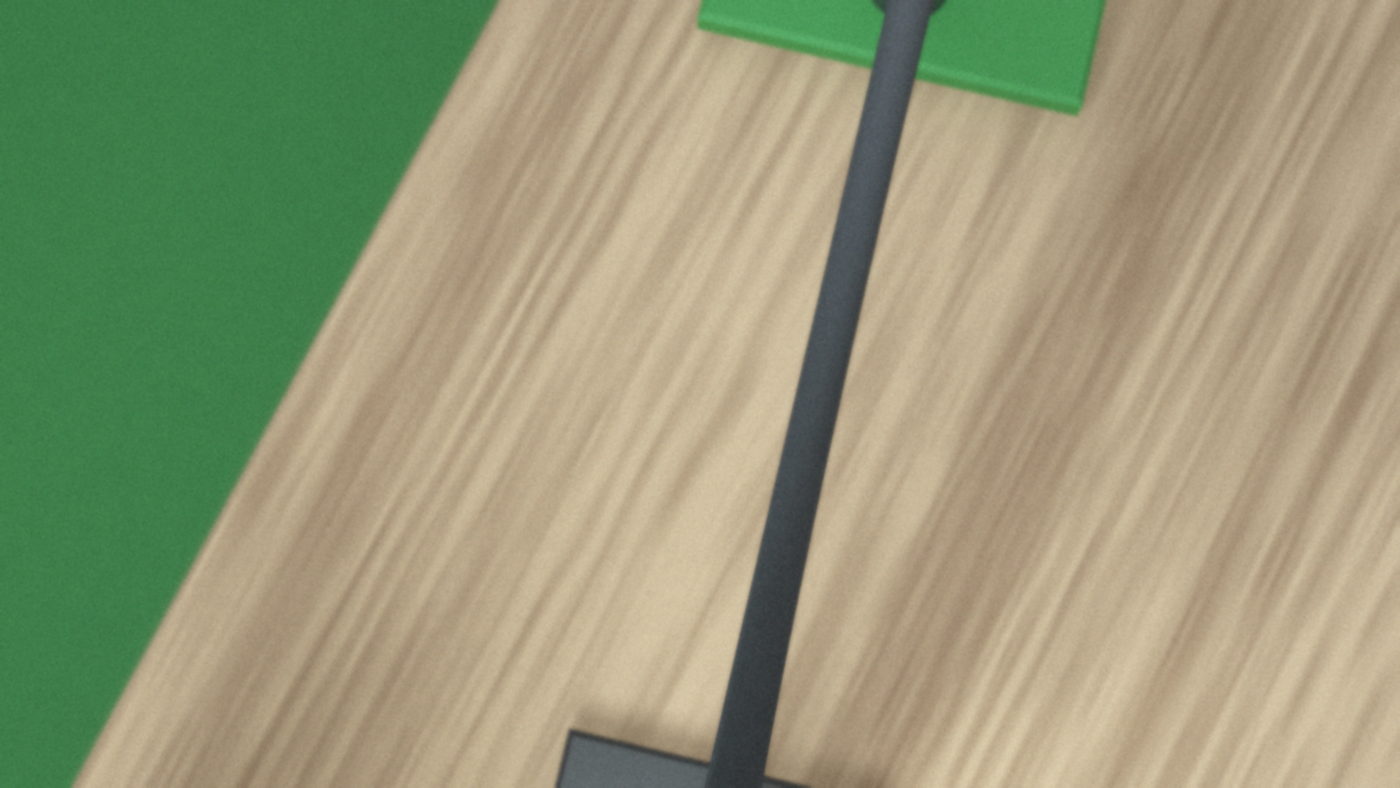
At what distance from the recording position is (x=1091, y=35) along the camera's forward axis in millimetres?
722

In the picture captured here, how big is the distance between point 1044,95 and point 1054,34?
0.063 ft

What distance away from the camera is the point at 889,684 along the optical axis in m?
0.709

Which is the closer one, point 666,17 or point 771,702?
point 771,702

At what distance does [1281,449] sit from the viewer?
2.358 ft

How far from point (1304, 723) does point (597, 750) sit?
8.32 inches

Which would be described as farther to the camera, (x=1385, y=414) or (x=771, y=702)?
(x=1385, y=414)

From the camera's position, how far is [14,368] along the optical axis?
5.447ft

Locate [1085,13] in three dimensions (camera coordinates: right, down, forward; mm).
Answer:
(118, -116, 723)

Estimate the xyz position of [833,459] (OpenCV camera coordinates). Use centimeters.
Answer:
(4.1, 2.0, 71.9)

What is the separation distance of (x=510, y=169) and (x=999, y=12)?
158 mm

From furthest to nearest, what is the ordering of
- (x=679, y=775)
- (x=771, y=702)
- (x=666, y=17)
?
(x=666, y=17) > (x=679, y=775) > (x=771, y=702)

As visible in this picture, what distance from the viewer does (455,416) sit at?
72.1 cm

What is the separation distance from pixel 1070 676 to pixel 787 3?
0.727ft

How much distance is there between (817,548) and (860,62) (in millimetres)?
150

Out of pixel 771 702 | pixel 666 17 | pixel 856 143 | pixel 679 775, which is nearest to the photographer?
pixel 771 702

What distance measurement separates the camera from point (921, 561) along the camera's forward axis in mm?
714

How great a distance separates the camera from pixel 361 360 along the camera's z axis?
0.724m

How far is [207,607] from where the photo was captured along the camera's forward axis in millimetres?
713

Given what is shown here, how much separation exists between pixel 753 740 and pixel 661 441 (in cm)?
28.6

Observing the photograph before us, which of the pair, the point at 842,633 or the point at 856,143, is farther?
the point at 842,633

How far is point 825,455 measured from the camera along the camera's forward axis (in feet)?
1.711

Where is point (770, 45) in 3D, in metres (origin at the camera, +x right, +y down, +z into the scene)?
(0.022, -0.108, 0.734)
